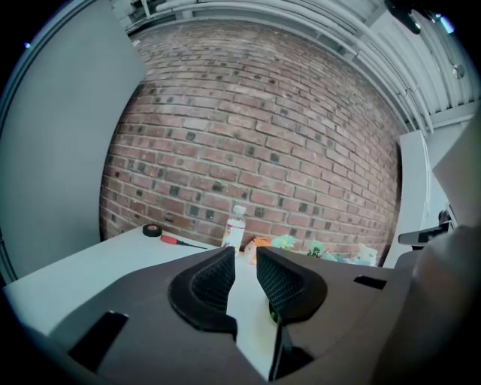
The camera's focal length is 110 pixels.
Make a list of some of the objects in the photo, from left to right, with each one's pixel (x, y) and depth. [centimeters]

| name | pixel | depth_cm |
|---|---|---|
| black tape roll | [149, 230] | 33.3 |
| red screwdriver | [167, 239] | 33.0 |
| clear plastic bottle | [235, 226] | 34.9 |
| orange plastic bag | [249, 251] | 37.3 |

